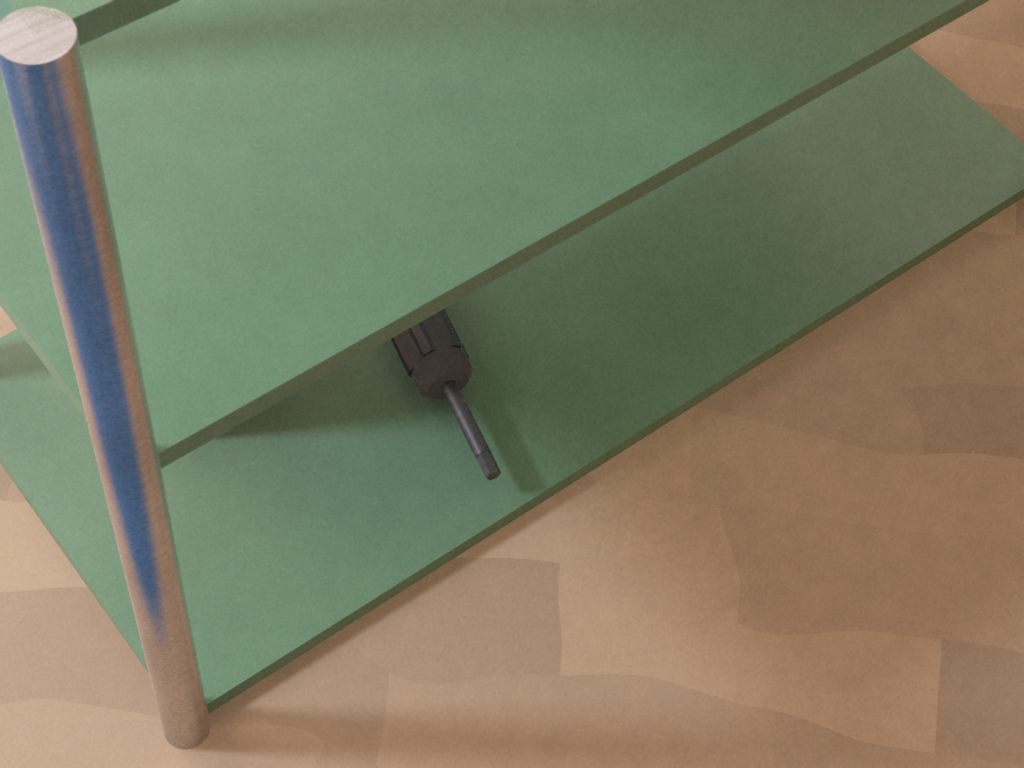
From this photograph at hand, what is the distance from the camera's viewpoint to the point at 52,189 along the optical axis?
15.33 inches

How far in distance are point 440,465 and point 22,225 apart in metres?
0.21

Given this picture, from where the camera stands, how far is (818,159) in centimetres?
80.5

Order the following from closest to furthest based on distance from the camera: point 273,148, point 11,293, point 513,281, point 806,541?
1. point 11,293
2. point 273,148
3. point 806,541
4. point 513,281

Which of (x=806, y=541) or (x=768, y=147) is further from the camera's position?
(x=768, y=147)

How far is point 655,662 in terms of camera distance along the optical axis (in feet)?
2.18

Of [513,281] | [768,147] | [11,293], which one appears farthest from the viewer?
[768,147]

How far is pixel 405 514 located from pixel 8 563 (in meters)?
0.15

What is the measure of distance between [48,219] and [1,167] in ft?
0.56

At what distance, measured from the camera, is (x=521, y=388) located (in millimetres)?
723

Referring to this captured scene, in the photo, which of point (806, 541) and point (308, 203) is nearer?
point (308, 203)

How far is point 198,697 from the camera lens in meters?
0.61

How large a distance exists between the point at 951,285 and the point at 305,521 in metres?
0.30

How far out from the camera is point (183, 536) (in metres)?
0.68

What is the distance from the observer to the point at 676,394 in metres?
0.73

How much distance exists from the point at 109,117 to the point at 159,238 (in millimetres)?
54

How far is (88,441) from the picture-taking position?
697mm

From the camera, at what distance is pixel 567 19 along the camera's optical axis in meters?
0.61

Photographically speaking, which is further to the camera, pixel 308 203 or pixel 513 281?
pixel 513 281

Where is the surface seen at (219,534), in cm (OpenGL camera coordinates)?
(-11.1, -5.7, -67.6)

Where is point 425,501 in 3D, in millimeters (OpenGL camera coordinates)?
(-33, -45, -690)

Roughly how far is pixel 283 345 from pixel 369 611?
0.571 feet

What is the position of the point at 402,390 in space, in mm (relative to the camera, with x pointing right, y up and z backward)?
(-44, -3, -719)
